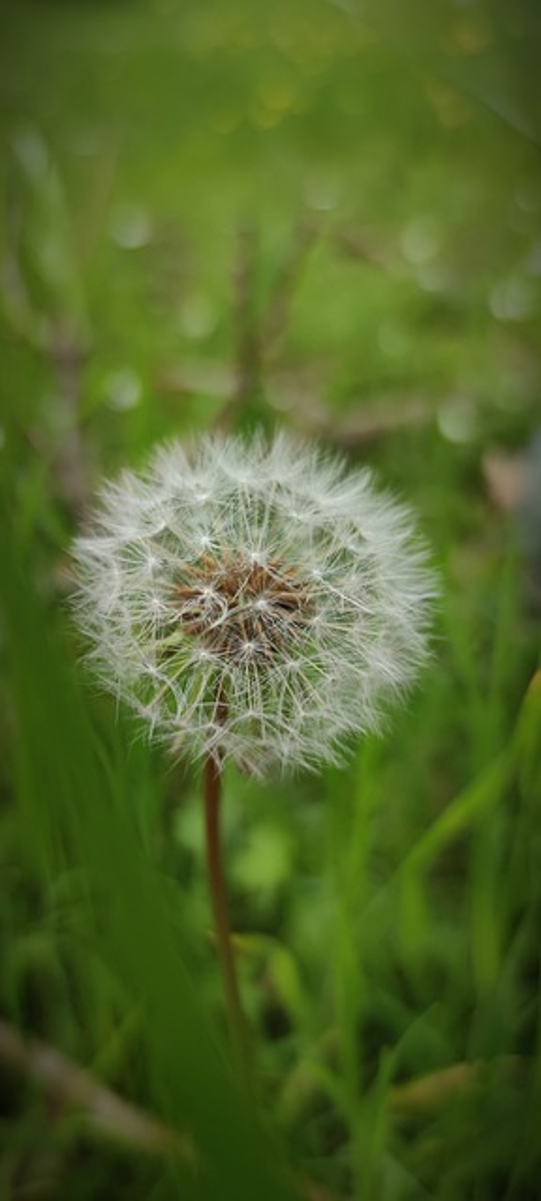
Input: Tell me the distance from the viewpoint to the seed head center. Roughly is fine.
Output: 0.20 m.
